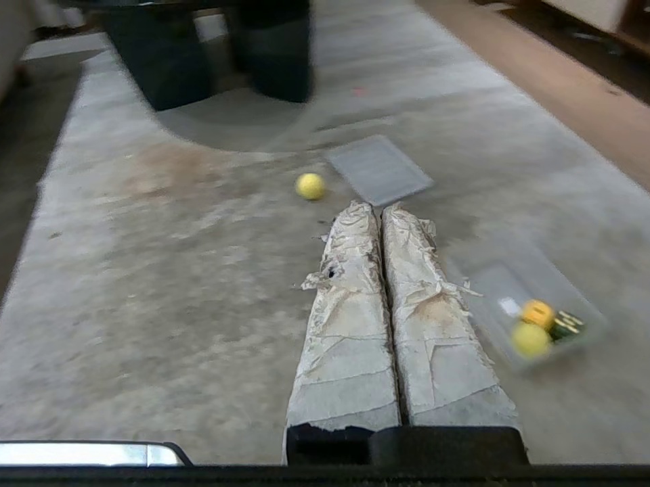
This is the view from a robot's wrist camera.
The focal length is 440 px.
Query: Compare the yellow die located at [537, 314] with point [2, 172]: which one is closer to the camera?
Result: The yellow die located at [537, 314] is the nearer one.
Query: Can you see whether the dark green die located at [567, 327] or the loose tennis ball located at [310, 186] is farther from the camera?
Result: The loose tennis ball, I'd say.
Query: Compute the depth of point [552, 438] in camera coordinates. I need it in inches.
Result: That's 26.6 inches.
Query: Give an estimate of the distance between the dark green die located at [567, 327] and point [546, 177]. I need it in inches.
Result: 19.9 inches
